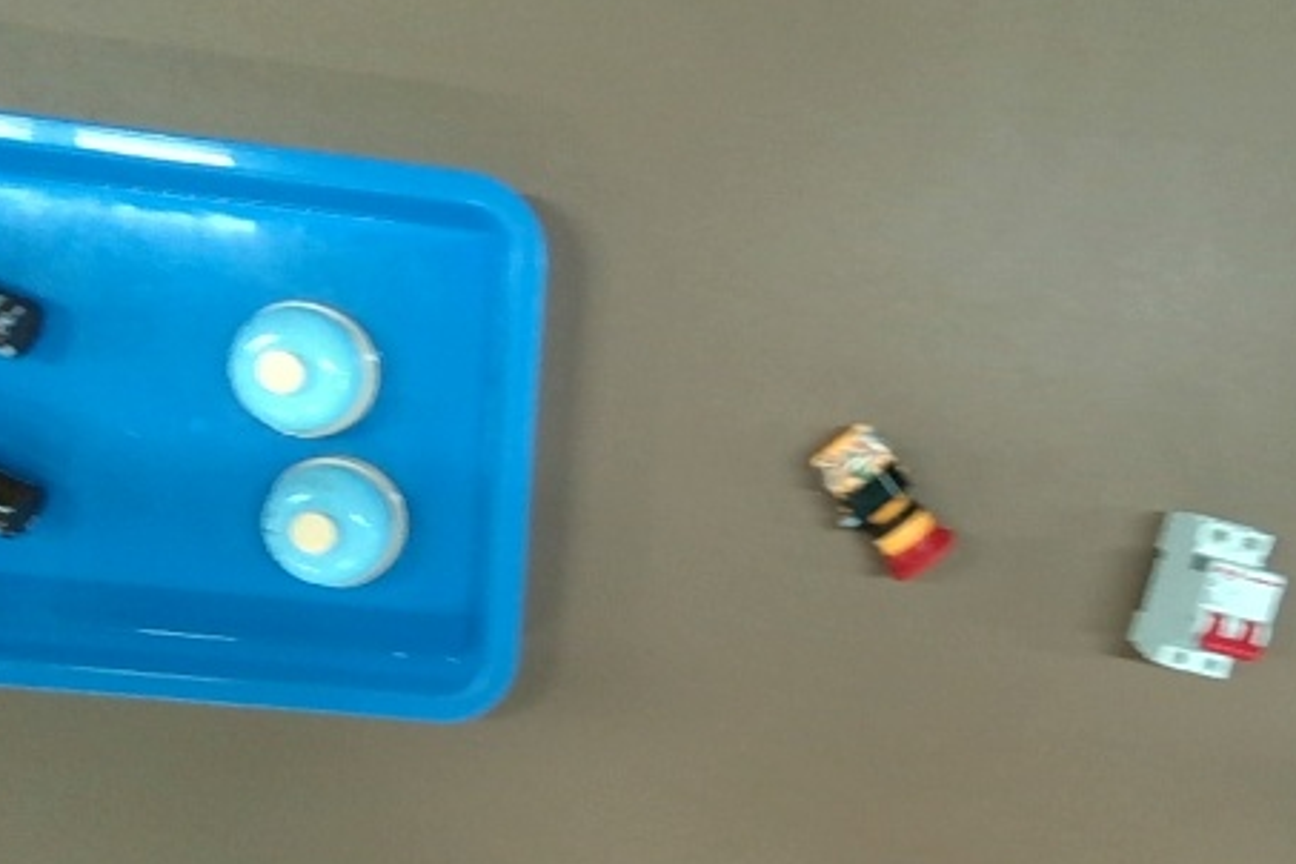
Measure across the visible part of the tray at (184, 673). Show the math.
Actual size ≈ 26.2 cm
Edge pixels: (171, 698), (216, 142)
Apparent size = √((216 - 171)² + (698 - 142)²) = 558 px
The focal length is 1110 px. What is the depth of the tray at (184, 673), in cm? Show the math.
Distance from the camera = focal length × actual size / apparent size = 1110 × 26.2 / 558 = 52.1 cm
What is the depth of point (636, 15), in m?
0.518
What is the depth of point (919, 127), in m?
0.537
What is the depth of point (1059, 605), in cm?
59.3
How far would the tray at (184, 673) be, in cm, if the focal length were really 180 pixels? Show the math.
Distance from the camera = focal length × actual size / apparent size = 180 × 26.2 / 558 = 8.5 cm
